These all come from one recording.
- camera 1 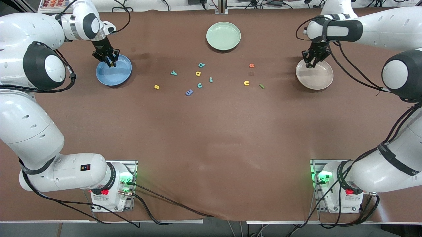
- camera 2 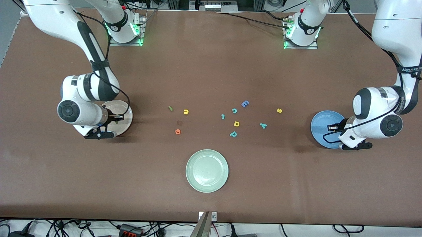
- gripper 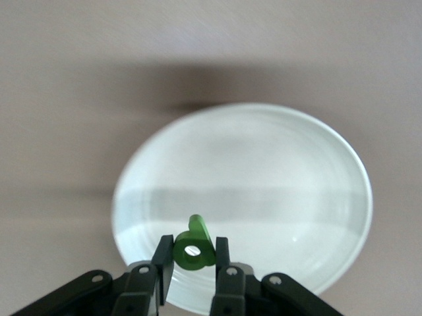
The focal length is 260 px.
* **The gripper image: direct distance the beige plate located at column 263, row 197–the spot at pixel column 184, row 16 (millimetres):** 147
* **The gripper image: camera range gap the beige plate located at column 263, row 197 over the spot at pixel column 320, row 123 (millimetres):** 44
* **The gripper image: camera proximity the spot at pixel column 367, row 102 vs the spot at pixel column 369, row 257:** spot at pixel column 367, row 102
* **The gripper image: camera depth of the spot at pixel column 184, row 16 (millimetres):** 165
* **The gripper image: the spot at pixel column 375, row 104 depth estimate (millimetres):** 189
